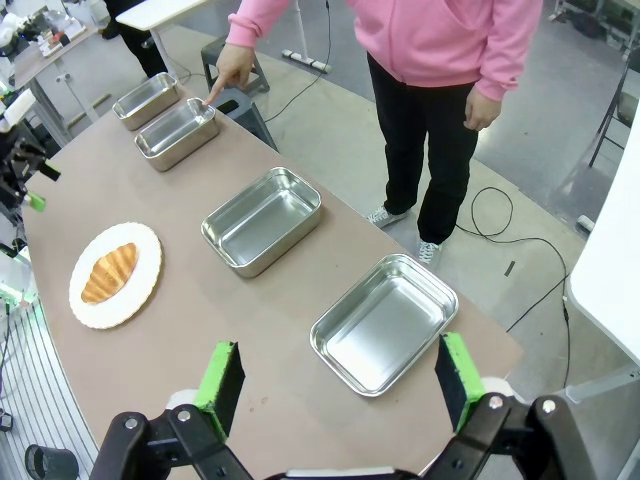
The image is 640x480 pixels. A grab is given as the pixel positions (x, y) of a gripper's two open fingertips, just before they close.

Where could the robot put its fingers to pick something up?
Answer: [[422, 329], [445, 344]]

